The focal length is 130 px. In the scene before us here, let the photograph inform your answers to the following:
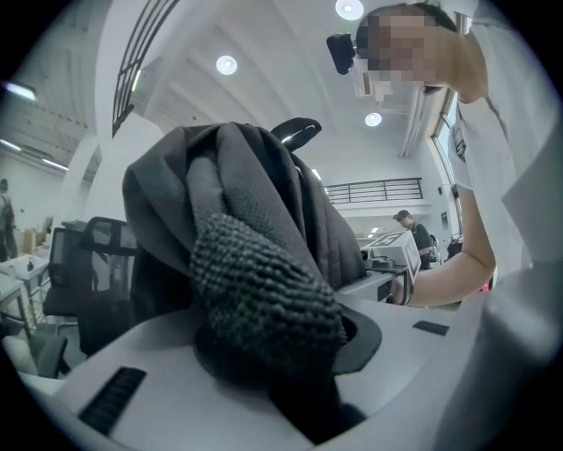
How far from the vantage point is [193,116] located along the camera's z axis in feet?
12.37

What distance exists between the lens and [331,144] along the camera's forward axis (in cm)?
489.6

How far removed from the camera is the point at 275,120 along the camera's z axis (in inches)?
178.13

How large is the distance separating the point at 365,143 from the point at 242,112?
4822mm

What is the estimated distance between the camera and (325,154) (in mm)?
5342

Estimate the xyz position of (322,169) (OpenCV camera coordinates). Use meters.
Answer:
(1.872, -2.593, 5.865)

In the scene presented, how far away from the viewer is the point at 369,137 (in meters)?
3.82

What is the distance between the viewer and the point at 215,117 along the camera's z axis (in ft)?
13.40

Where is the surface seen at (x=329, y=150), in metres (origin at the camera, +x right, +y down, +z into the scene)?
(2.010, -3.200, 5.110)

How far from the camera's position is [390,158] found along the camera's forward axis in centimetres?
380.3

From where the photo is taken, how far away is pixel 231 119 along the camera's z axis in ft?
14.21

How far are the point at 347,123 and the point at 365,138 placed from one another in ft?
2.87

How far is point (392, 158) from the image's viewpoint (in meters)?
3.74

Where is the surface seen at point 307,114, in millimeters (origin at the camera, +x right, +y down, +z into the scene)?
(952, -4259, 4206)
